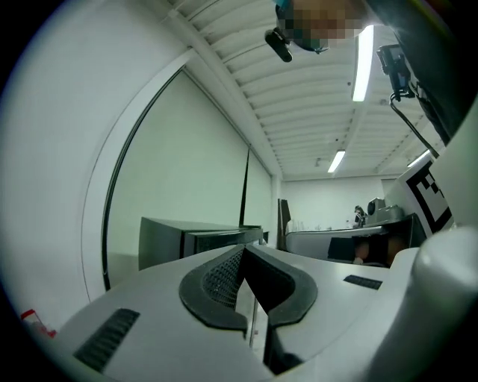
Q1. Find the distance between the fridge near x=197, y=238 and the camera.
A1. The distance from the camera to the fridge near x=197, y=238 comes out to 0.7 ft.

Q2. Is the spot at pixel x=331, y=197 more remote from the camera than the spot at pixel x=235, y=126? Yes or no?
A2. yes

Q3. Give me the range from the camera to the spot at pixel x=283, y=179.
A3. The z-distance from the camera to the spot at pixel x=283, y=179 is 15.0 ft.

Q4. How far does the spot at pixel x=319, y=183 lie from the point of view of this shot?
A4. The spot at pixel x=319, y=183 lies at roughly 13.1 ft from the camera.

